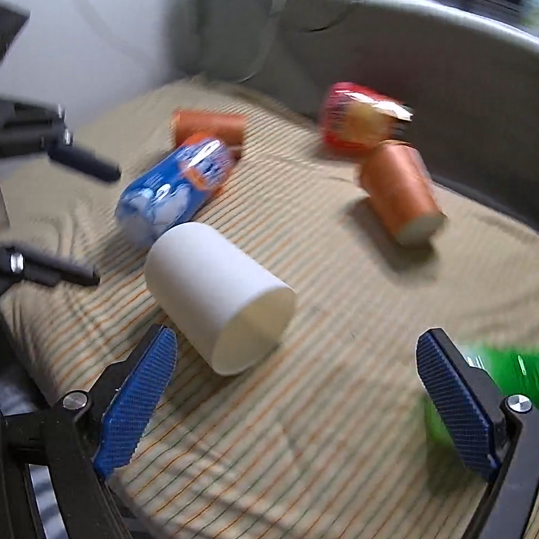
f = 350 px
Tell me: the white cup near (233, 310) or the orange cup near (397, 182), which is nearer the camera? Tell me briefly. It's the white cup.
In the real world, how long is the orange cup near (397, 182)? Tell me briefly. It's 102mm long.
